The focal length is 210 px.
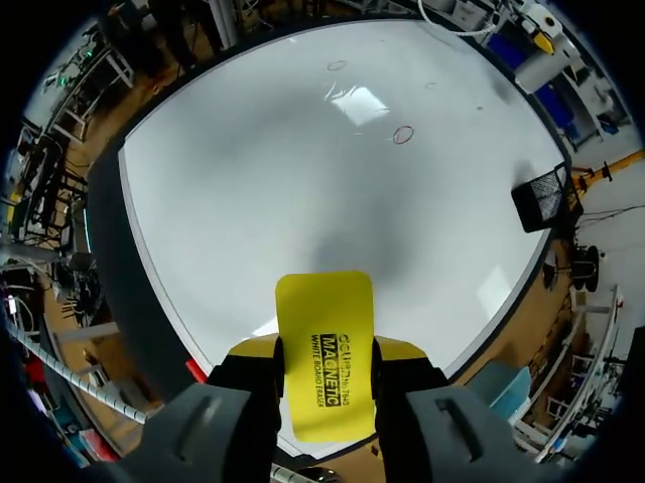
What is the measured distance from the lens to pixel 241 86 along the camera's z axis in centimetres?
22.6

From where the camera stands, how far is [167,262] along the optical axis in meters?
0.194

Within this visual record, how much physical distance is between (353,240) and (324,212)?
0.040 meters

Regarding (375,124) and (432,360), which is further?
(375,124)

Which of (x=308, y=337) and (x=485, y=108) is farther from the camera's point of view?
(x=485, y=108)

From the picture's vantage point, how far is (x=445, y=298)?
8.02 inches

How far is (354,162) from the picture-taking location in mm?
216

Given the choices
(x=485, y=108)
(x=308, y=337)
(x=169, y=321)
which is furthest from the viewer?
(x=485, y=108)

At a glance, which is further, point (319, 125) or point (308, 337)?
point (319, 125)

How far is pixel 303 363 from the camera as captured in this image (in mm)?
90

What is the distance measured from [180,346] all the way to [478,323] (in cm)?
35.8

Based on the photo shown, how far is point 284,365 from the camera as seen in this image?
8.9 cm

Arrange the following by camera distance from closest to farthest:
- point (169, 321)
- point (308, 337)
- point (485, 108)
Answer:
point (308, 337) → point (169, 321) → point (485, 108)

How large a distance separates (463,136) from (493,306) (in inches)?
9.44

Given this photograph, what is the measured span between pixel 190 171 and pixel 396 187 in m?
0.242

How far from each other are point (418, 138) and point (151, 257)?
0.362m

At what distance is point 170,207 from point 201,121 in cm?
12.8

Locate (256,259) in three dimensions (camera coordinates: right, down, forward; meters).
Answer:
(-0.069, 0.012, 0.199)

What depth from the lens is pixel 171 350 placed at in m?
0.181

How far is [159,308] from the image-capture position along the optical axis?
187 millimetres

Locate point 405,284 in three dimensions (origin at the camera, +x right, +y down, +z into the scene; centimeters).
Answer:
(7.9, 3.8, 20.3)

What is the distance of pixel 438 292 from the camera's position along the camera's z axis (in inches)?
8.04

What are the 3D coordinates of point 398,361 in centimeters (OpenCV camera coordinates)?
(2.9, 4.7, 7.4)
